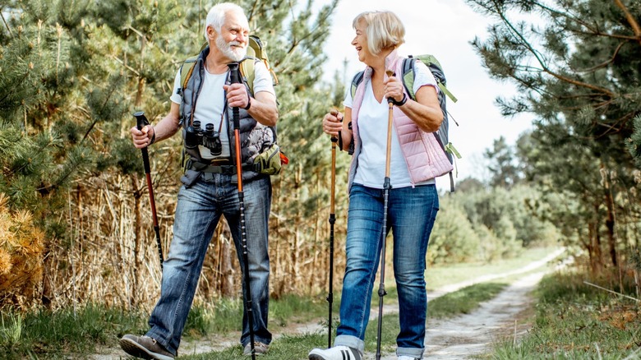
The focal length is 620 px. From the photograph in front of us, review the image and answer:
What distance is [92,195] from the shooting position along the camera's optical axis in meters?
7.00

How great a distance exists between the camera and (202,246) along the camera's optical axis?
4.07m

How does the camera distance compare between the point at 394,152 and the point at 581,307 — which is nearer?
the point at 394,152

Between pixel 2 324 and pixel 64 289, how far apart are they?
67.0 inches

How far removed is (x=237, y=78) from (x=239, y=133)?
0.35m

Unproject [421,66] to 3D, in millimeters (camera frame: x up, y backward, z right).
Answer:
(673, -3639, 595)

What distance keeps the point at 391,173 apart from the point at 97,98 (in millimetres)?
3068

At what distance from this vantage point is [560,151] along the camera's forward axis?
36.5 feet

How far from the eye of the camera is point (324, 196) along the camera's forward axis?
10531mm

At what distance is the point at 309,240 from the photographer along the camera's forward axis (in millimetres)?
11719

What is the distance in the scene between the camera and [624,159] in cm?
854

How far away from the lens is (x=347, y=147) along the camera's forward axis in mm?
3955

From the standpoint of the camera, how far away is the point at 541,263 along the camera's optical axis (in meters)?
35.6

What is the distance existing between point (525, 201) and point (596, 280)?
4.67 meters

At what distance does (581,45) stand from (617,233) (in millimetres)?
2917

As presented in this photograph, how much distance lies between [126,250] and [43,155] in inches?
96.9

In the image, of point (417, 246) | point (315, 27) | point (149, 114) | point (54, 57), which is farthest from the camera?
point (315, 27)

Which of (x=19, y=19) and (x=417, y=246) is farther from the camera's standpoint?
(x=19, y=19)

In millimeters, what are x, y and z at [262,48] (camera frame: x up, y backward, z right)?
(930, -4371, -411)

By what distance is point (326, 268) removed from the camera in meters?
11.8

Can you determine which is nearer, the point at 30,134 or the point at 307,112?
the point at 30,134

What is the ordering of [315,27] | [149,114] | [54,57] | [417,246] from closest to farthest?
[417,246], [54,57], [149,114], [315,27]

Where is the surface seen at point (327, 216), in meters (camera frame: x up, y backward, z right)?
(-0.72, -12.09, 0.14)
